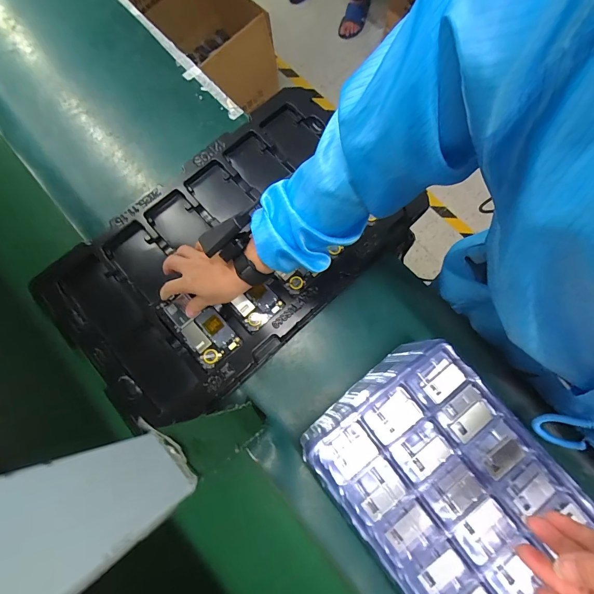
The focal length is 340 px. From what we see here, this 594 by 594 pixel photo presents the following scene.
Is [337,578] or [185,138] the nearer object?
[337,578]

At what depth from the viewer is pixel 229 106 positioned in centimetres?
64.4

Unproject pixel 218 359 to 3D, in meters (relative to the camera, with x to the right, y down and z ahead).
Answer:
(-0.115, 0.092, 0.506)

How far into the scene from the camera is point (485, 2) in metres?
0.15

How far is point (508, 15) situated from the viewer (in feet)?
0.50

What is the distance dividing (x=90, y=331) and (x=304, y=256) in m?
0.36

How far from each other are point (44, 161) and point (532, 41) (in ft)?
2.31

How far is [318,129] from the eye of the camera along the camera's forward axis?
0.61 m

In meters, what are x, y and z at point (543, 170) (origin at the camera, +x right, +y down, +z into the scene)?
(0.138, -0.071, 0.193)

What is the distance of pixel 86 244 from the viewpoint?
1.818 feet

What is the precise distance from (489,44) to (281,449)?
469 mm

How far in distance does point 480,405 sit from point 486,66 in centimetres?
33.7

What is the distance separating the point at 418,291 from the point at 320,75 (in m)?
1.56

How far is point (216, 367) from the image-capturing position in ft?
1.63

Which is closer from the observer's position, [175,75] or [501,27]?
[501,27]

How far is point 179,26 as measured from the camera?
1364 mm

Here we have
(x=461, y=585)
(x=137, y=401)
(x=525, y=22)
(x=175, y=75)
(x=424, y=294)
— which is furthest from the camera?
(x=175, y=75)

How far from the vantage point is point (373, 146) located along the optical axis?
0.27m

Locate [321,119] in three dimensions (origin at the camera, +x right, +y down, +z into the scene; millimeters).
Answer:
(43, -310, 601)

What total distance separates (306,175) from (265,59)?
45.85 inches

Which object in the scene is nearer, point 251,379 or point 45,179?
point 251,379

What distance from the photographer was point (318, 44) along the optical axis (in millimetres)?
1668

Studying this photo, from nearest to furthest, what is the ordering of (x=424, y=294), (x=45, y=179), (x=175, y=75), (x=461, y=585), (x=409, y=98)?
(x=409, y=98) → (x=461, y=585) → (x=424, y=294) → (x=45, y=179) → (x=175, y=75)
